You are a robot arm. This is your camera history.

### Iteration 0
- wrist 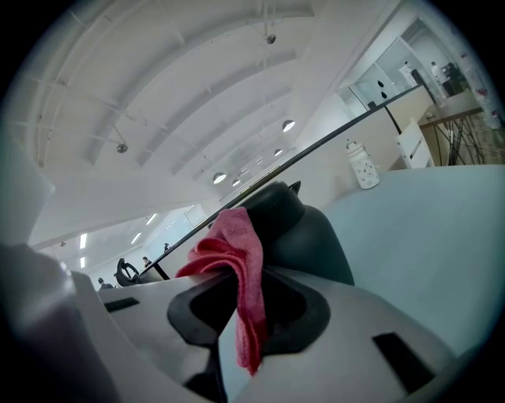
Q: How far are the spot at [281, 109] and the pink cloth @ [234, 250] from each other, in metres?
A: 5.58

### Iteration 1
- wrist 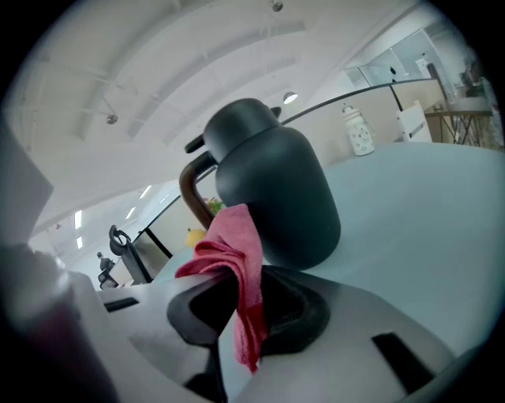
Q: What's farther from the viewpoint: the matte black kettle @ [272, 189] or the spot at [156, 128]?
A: spot at [156, 128]
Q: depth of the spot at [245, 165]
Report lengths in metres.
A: 0.10

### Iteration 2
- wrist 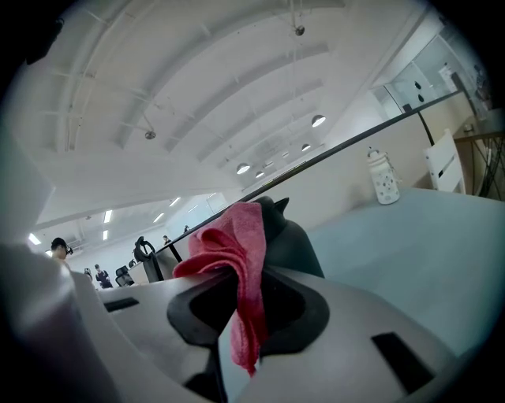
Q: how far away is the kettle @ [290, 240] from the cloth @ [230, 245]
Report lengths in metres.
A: 0.07
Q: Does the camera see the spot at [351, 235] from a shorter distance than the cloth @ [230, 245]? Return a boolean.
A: False
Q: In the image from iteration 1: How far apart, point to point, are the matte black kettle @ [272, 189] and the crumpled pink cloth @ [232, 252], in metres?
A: 0.06
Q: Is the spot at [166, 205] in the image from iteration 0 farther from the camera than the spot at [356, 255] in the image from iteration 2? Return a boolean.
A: True
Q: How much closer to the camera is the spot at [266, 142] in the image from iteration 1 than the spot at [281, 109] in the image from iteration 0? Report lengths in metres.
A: 3.77
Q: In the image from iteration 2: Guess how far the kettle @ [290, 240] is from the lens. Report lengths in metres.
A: 0.13
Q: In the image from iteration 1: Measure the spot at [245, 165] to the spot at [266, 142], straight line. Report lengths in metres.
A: 0.03
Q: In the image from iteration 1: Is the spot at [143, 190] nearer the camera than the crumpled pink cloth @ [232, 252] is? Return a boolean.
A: False
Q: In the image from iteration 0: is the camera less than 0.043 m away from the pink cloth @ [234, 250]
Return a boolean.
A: False
